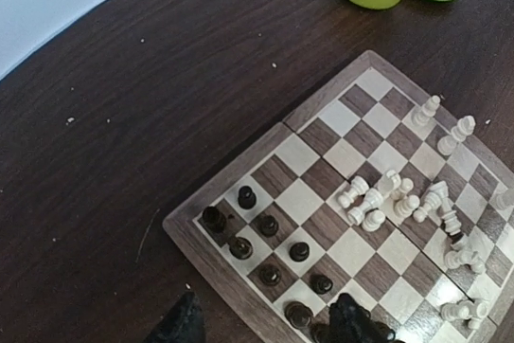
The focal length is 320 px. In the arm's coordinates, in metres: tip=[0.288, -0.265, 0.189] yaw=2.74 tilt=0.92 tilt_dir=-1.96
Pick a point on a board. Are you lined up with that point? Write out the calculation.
Board: pixel (352, 129)
Spot straight below the gripper: (269, 304)
Error right in the picture ~ 0.078 m
Error up in the picture ~ 0.154 m
Picture right, in the arm's axes = (cos(yaw), sin(yaw)) = (cos(2.74), sin(2.74)) = (-0.920, 0.391)
Picture up, in the arm's axes = (-sin(yaw), cos(yaw)) = (-0.391, -0.920)
Move = error right * picture right + error up * picture up = 0.078 * (-0.920, 0.391) + 0.154 * (-0.391, -0.920) = (-0.132, -0.111) m
Target = tip + move = (0.288, -0.265) + (-0.132, -0.111) = (0.156, -0.376) m
Distance to move = sqrt((-0.132)**2 + (-0.111)**2) = 0.172 m
Lined up (within 0.02 m)? 0.172 >= 0.02, so no
